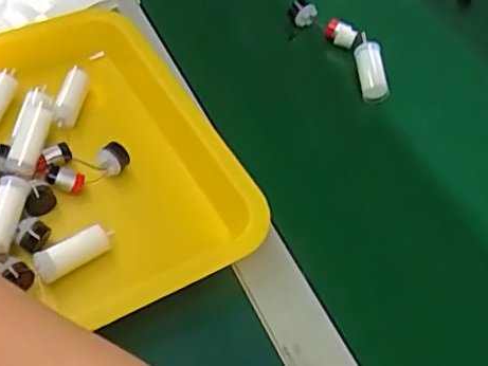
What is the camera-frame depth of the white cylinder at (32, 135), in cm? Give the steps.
Opposite edges: (42, 102), (16, 174)
Physical size across the view: about 5.3 cm
Apparent size = sqrt((42 - 16)^2 + (174 - 102)^2) = 77 px
Focal length: about 620 px
Depth = focal length * physical size / apparent size = 620 * 5.3 / 77 = 42.7 cm
